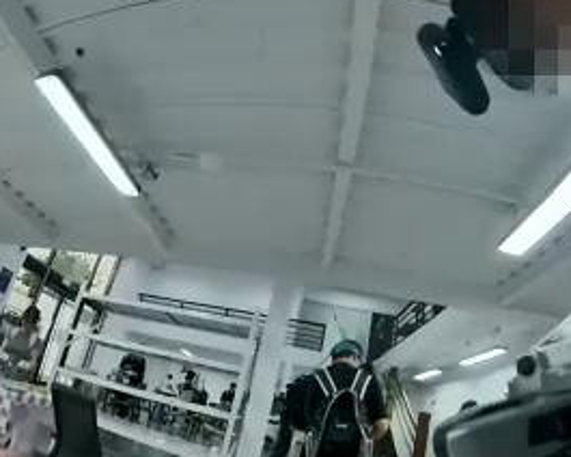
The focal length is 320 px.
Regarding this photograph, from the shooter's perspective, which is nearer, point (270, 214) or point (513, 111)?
point (513, 111)

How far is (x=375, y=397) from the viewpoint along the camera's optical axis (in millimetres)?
1528

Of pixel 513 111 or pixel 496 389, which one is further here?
pixel 496 389

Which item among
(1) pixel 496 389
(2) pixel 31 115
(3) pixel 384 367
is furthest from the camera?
(3) pixel 384 367

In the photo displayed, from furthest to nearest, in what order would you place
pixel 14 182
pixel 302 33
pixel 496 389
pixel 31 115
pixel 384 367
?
pixel 384 367, pixel 496 389, pixel 14 182, pixel 31 115, pixel 302 33

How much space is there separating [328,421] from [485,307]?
104.01 inches

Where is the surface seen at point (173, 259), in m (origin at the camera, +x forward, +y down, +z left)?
(3.575, 0.323, 1.266)

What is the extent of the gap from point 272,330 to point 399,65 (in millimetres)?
2425

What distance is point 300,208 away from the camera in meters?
2.90

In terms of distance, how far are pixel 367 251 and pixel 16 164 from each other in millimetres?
3633

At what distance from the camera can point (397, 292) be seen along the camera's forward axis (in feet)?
10.78

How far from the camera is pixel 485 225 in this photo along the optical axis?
2560 mm

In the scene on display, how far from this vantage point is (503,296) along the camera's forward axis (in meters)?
3.12

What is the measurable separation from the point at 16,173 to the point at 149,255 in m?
1.74

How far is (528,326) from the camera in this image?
356.4cm

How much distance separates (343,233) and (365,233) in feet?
0.64

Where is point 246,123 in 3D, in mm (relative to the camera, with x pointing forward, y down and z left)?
(2182, -692, 242)

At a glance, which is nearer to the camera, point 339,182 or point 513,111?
point 513,111

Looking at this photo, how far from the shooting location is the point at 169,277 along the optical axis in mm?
4903

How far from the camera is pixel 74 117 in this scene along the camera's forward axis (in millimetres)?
1738

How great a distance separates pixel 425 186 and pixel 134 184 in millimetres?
2103

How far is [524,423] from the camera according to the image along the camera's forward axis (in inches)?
5.95

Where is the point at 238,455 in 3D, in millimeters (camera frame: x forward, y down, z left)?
(2414, 2011, 385)
